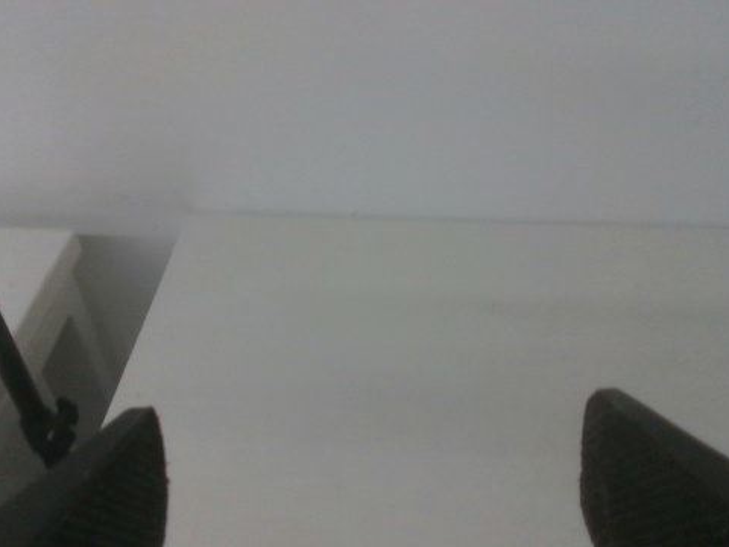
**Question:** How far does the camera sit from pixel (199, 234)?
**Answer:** 66.4 centimeters from the camera.

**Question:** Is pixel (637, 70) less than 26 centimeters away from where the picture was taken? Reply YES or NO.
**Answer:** NO.

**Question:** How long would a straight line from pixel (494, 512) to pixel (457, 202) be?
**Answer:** approx 31.1 centimeters

